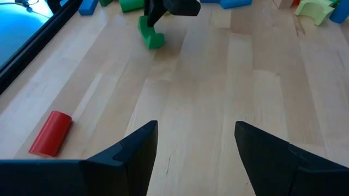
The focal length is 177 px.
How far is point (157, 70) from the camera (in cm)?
32.4
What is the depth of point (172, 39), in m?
0.37
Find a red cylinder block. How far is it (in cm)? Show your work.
Position in the image: (50, 133)
Endpoints: (42, 155), (62, 112)
Apparent size = sqrt((62 - 42)**2 + (155 - 112)**2) = 47 px
Physical size ~ 6.0 cm
Distance from the camera = focal length * physical size / apparent size = 177 * 6.0 / 47 = 22.6 cm
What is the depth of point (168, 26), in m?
0.39
